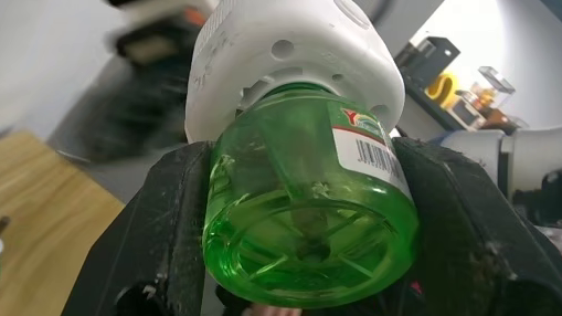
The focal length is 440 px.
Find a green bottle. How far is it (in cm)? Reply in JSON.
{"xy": [313, 224], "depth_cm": 7.7}
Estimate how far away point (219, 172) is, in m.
0.085
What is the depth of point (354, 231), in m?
0.079
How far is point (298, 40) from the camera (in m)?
0.107
